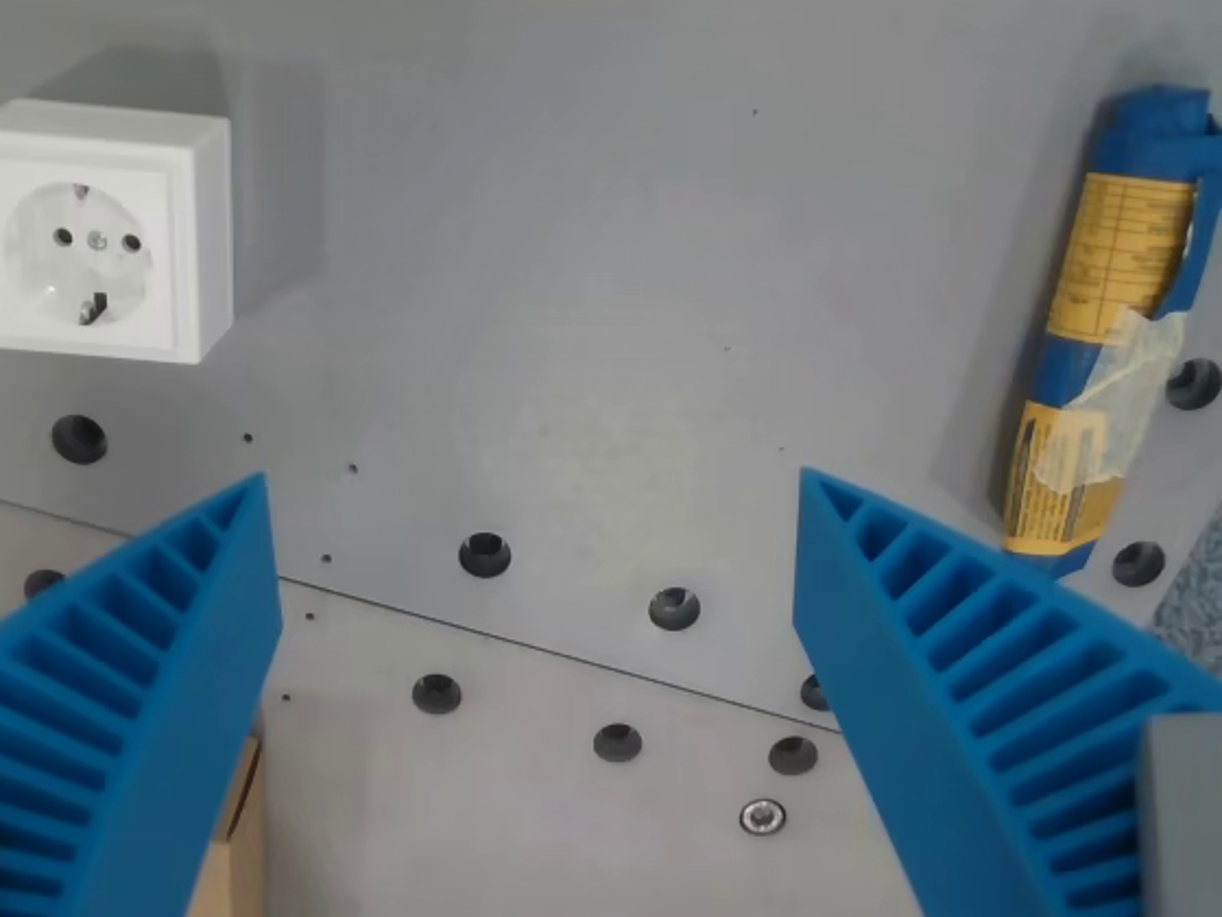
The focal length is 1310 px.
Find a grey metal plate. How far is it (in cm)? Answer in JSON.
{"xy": [614, 245], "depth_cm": 41.0}
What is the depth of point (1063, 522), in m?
0.421
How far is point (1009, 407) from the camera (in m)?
0.434
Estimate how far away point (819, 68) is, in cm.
38.7
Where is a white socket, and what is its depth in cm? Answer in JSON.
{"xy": [99, 204], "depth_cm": 36.8}
